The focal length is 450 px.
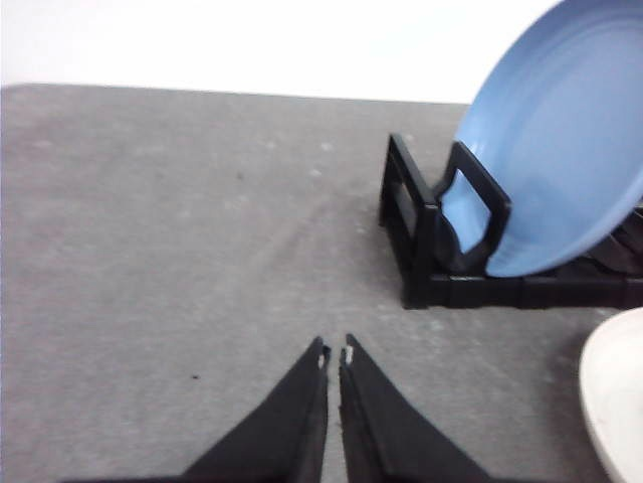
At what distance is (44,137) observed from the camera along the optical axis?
0.508 metres

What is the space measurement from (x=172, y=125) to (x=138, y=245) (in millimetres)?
266

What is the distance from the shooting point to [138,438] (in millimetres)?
219

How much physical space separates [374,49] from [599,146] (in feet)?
1.517

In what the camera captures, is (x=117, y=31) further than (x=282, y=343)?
Yes

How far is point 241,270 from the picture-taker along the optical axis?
0.334 metres

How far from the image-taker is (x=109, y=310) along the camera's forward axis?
28.9 centimetres

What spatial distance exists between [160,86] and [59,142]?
219mm

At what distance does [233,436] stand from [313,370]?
2.8 centimetres

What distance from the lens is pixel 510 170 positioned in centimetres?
36.2

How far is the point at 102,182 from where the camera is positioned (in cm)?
42.9

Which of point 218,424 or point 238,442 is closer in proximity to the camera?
point 238,442

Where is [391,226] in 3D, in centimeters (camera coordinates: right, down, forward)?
(4.8, -1.2, 38.3)

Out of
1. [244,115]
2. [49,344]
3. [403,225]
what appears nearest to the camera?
[49,344]

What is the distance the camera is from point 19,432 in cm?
21.6

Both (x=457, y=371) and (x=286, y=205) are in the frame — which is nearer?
(x=457, y=371)

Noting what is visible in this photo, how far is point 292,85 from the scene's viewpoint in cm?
69.1

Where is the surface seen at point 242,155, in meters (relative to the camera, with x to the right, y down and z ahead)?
(-0.102, -0.095, 0.506)

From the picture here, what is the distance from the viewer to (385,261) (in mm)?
357

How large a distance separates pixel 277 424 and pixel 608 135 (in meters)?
0.277

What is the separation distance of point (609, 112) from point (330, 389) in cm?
26.3

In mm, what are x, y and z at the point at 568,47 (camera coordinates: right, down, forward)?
(172, -142, 338)

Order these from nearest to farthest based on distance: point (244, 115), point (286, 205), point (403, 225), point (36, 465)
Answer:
1. point (36, 465)
2. point (403, 225)
3. point (286, 205)
4. point (244, 115)
